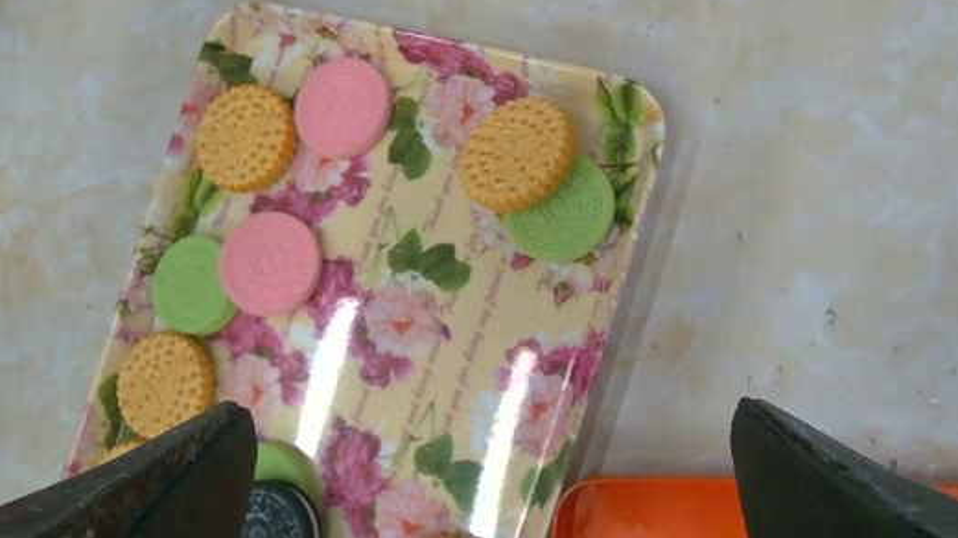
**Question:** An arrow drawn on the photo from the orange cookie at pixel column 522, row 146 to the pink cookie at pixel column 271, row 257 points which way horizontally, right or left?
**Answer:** left

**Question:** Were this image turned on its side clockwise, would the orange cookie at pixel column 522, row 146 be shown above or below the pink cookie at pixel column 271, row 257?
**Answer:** below

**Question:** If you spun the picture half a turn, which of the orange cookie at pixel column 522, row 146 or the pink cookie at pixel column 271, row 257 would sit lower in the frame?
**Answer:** the orange cookie

